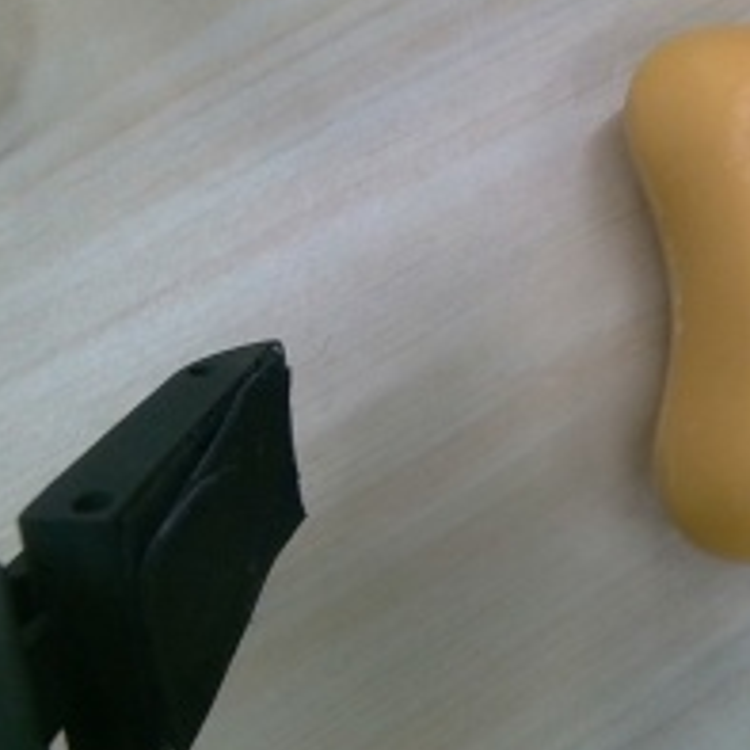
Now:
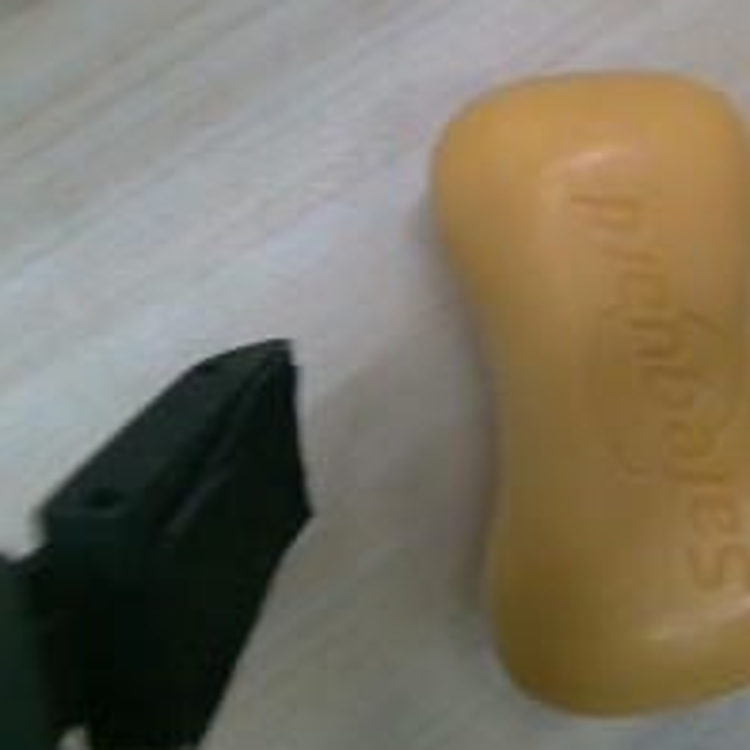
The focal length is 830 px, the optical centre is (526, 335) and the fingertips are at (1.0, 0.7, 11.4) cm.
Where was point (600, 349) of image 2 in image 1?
out of view
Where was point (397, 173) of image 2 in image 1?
[583, 106]
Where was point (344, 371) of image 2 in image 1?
[530, 268]
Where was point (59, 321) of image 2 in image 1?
[300, 203]
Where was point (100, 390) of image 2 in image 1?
[329, 264]
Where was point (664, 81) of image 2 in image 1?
out of view
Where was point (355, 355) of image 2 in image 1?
[541, 256]
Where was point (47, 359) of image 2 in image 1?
[288, 234]
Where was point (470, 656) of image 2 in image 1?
[623, 526]
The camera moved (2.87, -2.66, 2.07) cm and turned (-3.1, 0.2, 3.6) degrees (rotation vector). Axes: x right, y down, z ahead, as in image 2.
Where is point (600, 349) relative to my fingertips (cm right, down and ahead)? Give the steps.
Match in image 1: out of view, so can't triangulate
Depth: about 11.0 cm
Right of the camera = (x - centre x) * depth / focal length = (600 - 526) * 11.0 / 830 = 1.0 cm
Down from the camera = (y - centre y) * depth / focal length = (349 - 335) * 11.0 / 830 = 0.2 cm
From the fingertips = (right, down, depth) - fingertips = (1.0, 0.2, 11.0) - (1.0, 0.7, 11.4) = (0.0, -0.5, -0.4) cm
Between the fingers? yes
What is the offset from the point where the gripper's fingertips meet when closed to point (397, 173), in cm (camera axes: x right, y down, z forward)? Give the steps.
Match in image 1: (583, 106)
Lens distortion: small
With the camera's turn undone = (583, 106) rotated by (3.1, -0.2, -3.6) degrees = (565, 54)
Parallax in x = 565 - 397 = 168 px
Pixels from centre = 565 - 526 = 39 px
Depth = (focal length * move right - pixels from centre * move ahead) / parallax = (830 * 2.87 - 39 * 2.07) / 168 = (2382.1 - 80.73) / 168 = 2301.37 / 168 = 13.7 cm
Right of the camera = (x - centre x) * depth / focal length = (397 - 526) * 13.7 / 830 = -2.1 cm
Down from the camera = (y - centre y) * depth / focal length = (173 - 335) * 13.7 / 830 = -2.7 cm
From the fingertips = (right, down, depth) - fingertips = (-2.1, -2.7, 13.7) - (1.0, 0.7, 11.4) = (-3.1, -3.4, 2.3) cm
Between the fingers? no
